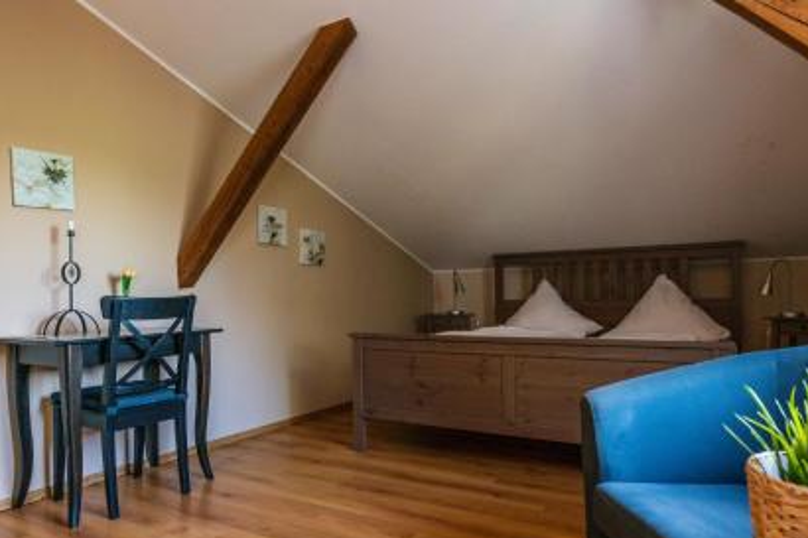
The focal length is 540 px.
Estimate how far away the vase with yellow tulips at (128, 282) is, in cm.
285.4
